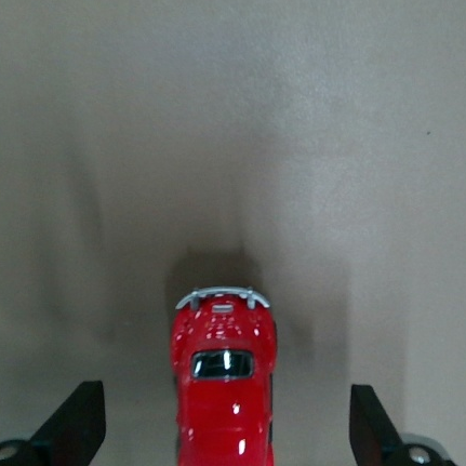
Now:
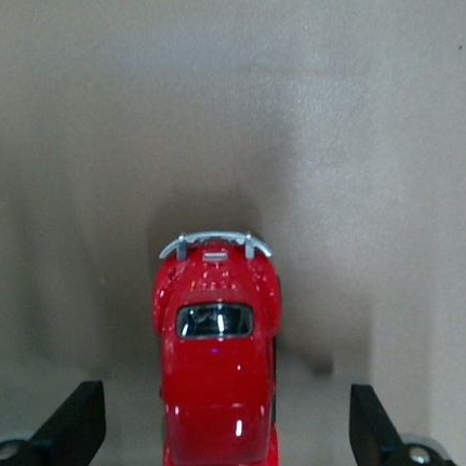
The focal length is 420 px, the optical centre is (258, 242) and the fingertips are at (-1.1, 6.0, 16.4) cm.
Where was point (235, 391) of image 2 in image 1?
[238, 421]
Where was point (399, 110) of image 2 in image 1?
[377, 184]
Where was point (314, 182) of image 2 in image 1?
[305, 242]
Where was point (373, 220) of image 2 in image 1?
[356, 273]
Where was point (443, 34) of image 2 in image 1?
[414, 121]
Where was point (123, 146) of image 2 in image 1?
[143, 210]
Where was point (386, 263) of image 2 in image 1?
[367, 308]
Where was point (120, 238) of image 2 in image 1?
[142, 286]
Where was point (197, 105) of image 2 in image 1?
[203, 177]
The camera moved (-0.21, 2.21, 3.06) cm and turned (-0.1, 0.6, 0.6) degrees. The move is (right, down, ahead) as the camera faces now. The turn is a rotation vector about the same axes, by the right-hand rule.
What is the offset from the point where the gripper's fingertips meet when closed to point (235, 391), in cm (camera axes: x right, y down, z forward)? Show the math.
Match in image 1: (238, 421)
Lens distortion: small
Corrected for the turn = (238, 421) rotated by (0.1, -0.6, -0.6) degrees = (235, 420)
Parallax in y = 420 - 391 = 29 px
Pixels from centre = 420 - 242 = 178 px
Depth = (focal length · move down - pixels from centre · move ahead) / parallax = (420 · 2.21 - 178 · 3.06) / 29 = (928.2 - 544.68) / 29 = 383.52 / 29 = 13.2 cm
Right of the camera = (x - centre x) · depth / focal length = (235 - 258) · 13.2 / 420 = -0.7 cm
Down from the camera = (y - centre y) · depth / focal length = (391 - 242) · 13.2 / 420 = 4.7 cm
From the fingertips = (right, down, depth) - fingertips = (-0.7, 4.7, 13.2) - (-1.1, 6.0, 16.4) = (0.4, -1.3, -3.2) cm
Is that point where the fingertips would close? maybe
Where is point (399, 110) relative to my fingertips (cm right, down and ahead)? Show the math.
Match in image 1: (377, 184)
Lens distortion: small
Corrected for the turn = (377, 184) rotated by (0.1, -0.6, -0.6) degrees = (372, 182)
Parallax in y = 182 - 110 = 72 px
Pixels from centre = 182 - 242 = -60 px
Depth = (focal length · move down - pixels from centre · move ahead) / parallax = (420 · 2.21 - (-60) · 3.06) / 72 = (928.2 - (-183.6)) / 72 = 1111.8 / 72 = 15.4 cm
Right of the camera = (x - centre x) · depth / focal length = (399 - 258) · 15.4 / 420 = 5.2 cm
Down from the camera = (y - centre y) · depth / focal length = (110 - 242) · 15.4 / 420 = -4.8 cm
From the fingertips = (right, down, depth) - fingertips = (5.2, -4.8, 15.4) - (-1.1, 6.0, 16.4) = (6.3, -10.8, -1.0) cm
Is that point where the fingertips would close? no
